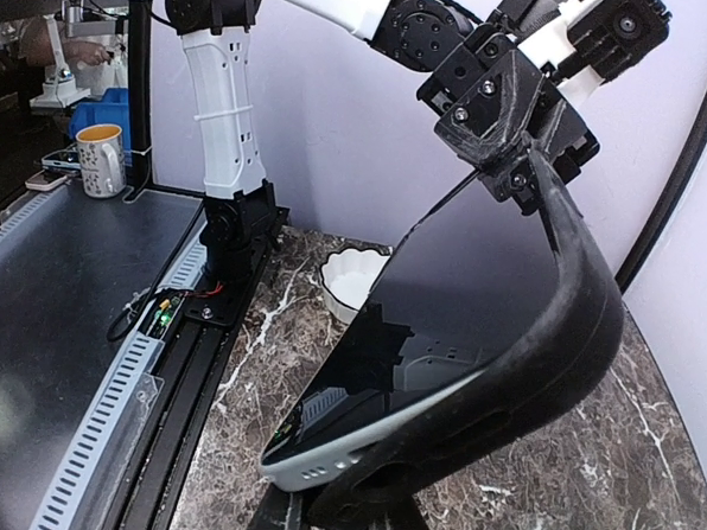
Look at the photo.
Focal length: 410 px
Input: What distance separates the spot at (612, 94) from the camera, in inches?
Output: Approximately 22.0 inches.
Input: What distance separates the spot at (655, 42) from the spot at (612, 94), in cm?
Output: Approximately 54.4 centimetres.
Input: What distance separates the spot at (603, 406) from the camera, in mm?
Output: Approximately 494 millimetres.
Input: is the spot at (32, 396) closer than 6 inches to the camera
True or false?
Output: False.
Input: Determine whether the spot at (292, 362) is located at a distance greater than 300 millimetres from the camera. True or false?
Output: True.
